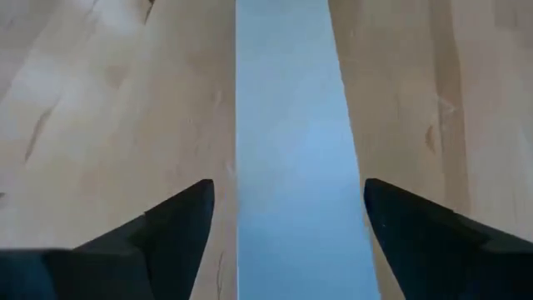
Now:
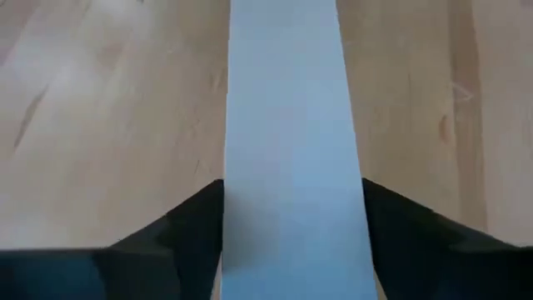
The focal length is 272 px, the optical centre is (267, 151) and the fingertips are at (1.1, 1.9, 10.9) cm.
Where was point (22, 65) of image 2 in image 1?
[30, 81]
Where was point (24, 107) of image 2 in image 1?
[34, 121]
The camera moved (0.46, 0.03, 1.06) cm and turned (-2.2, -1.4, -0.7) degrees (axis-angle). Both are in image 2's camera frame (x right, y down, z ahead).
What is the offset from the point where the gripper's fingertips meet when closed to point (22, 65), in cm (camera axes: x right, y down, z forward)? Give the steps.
Match in image 1: (30, 81)
Lens distortion: small
Corrected for the turn = (30, 81) rotated by (2.2, 1.4, 0.7) degrees = (40, 68)
Parallax in x = 40 - 22 = 18 px
Pixels from centre = 40 - 267 = -227 px
Depth = (focal length · move right - pixels from centre · move ahead) / parallax = (272 · 0.46 - (-227) · 1.06) / 18 = (125.12 - (-240.62)) / 18 = 365.74 / 18 = 20.3 cm
Right of the camera ≈ -18.5 cm
Down from the camera ≈ -6.5 cm
Offset = (right, down, depth) - fingertips = (-18.5, -6.5, 20.3) - (1.1, 1.9, 10.9) = (-19.6, -8.4, 9.4) cm
Between the fingers? no
